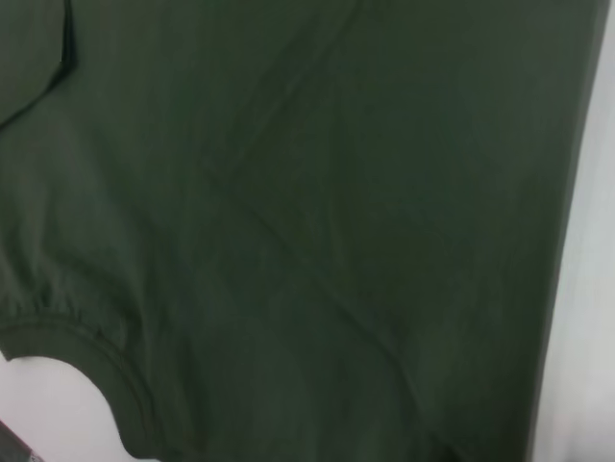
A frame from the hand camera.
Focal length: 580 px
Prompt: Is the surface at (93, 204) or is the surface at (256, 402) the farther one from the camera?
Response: The surface at (93, 204)

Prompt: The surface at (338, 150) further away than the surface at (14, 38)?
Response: No

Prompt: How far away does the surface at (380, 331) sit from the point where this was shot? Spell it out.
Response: Twenty-three centimetres

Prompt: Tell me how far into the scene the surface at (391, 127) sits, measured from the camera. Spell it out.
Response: Twenty-four centimetres

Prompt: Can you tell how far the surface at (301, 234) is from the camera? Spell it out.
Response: Twenty-six centimetres

